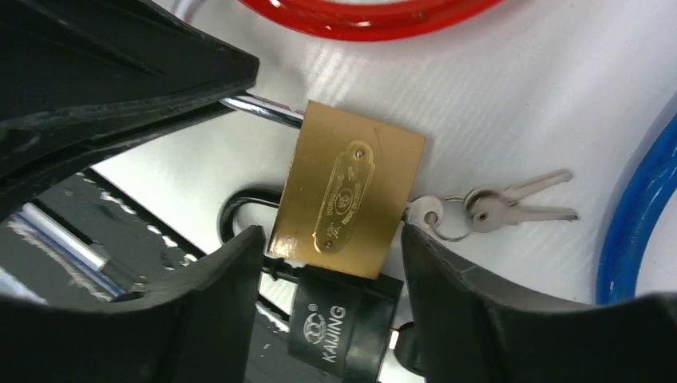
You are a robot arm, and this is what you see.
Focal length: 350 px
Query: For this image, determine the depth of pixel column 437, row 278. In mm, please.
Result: The estimated depth of pixel column 437, row 278 from the camera is 99 millimeters.
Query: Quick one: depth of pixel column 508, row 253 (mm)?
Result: The distance from the camera to pixel column 508, row 253 is 151 millimeters.
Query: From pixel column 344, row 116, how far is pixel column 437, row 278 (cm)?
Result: A straight line from pixel column 344, row 116 to pixel column 437, row 278 would be 6.6 centimeters long.
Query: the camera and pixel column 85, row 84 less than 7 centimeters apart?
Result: No
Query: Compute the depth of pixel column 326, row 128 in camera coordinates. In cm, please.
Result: The camera sees pixel column 326, row 128 at a depth of 12.9 centimeters.
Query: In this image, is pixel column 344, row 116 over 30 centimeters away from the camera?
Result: No
